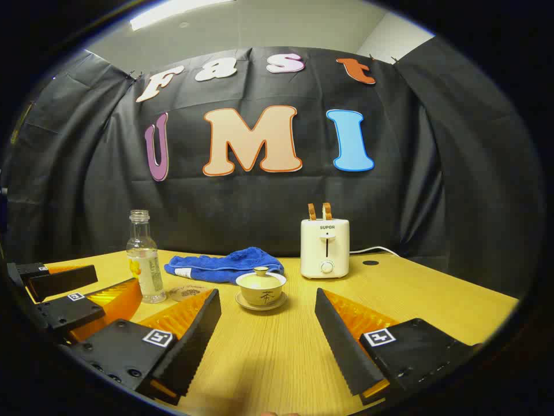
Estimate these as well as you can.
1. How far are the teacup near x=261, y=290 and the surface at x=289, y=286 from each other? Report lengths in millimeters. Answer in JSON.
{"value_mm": 161}
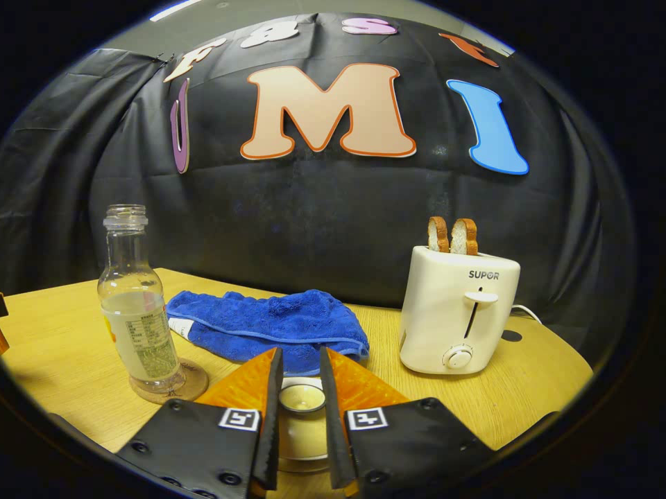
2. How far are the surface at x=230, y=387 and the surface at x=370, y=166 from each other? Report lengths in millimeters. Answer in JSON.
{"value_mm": 440}
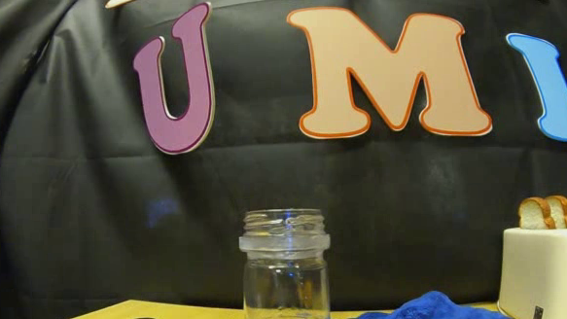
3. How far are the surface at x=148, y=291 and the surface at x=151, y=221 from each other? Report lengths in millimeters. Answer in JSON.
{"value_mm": 174}
